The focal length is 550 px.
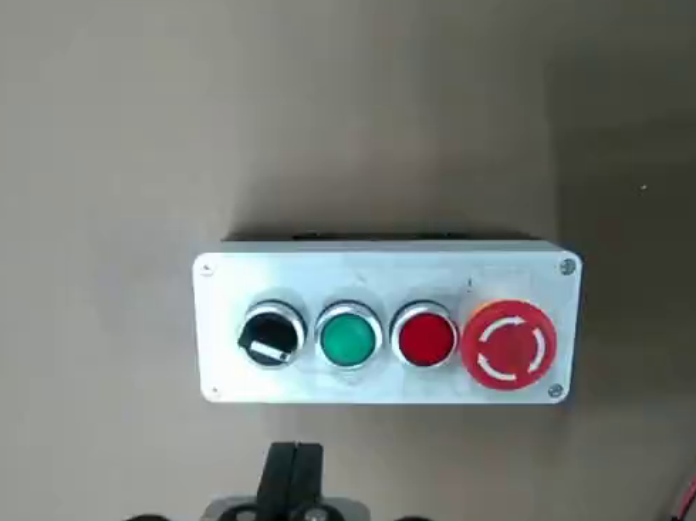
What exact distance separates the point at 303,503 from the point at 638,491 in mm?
299

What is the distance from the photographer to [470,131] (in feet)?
0.97

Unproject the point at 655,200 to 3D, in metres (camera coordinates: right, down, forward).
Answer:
(0.165, -0.032, 0.302)

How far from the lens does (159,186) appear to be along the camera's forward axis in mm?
299

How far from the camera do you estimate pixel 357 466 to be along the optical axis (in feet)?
1.08

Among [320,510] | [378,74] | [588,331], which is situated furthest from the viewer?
[588,331]

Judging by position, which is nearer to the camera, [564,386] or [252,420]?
[564,386]

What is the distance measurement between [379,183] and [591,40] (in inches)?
5.02

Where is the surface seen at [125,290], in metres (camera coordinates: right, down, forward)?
(-0.127, 0.017, 0.308)

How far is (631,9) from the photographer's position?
0.29 m

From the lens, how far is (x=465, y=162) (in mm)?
298

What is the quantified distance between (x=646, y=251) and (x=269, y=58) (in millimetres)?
228

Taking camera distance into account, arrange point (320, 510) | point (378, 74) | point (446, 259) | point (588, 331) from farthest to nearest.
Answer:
point (588, 331), point (378, 74), point (446, 259), point (320, 510)

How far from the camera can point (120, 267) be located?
0.31 meters

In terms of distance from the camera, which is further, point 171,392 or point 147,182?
point 171,392

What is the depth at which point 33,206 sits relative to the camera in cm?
29.9

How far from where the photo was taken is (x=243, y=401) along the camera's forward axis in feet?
0.82

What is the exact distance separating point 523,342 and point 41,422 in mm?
283

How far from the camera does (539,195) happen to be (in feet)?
0.99

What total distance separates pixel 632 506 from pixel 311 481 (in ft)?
0.96

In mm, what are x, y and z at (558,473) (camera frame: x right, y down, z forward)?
(128, 130, 331)

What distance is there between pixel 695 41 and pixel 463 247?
0.547ft

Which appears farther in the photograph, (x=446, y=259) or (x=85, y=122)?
(x=85, y=122)
